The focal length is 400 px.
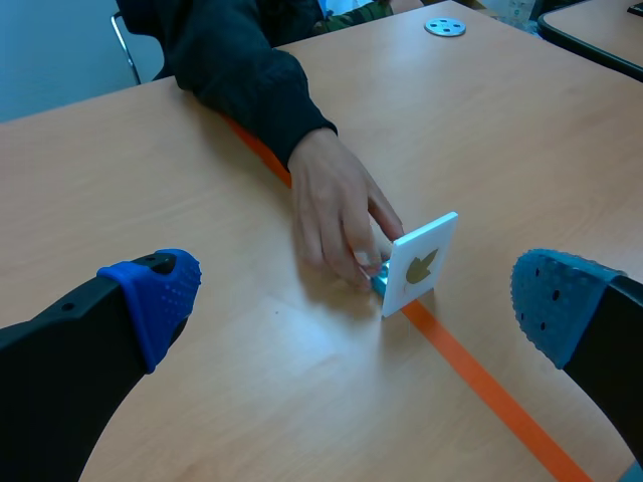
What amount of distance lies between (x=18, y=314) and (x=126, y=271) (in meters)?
0.319

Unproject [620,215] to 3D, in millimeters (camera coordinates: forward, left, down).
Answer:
(412, -312, -36)

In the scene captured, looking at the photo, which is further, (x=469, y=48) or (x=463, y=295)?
(x=469, y=48)

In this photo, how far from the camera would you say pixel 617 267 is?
371mm

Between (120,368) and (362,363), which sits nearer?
(120,368)

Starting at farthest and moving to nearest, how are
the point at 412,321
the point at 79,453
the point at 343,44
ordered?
the point at 343,44
the point at 412,321
the point at 79,453

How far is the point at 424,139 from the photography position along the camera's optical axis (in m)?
0.481

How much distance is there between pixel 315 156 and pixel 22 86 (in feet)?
3.052

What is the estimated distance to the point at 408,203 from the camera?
1.360 ft

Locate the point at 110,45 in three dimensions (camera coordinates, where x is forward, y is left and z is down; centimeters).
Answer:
(93.6, 51.4, -48.9)

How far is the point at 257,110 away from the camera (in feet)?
1.332

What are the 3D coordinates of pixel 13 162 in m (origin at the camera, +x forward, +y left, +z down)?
(0.434, 0.345, -0.097)

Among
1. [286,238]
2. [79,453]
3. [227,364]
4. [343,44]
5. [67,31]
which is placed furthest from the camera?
[67,31]

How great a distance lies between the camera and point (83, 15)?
0.870 metres

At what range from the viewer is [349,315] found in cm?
33.3

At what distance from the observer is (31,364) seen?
0.207 feet

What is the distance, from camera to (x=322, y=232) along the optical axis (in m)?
0.335

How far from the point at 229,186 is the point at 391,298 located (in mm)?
217

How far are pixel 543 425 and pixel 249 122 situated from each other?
0.379 m

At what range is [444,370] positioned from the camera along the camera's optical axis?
30.6 cm

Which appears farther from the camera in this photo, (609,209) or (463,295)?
(609,209)

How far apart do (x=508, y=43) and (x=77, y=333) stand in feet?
2.449

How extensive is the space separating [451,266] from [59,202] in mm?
395
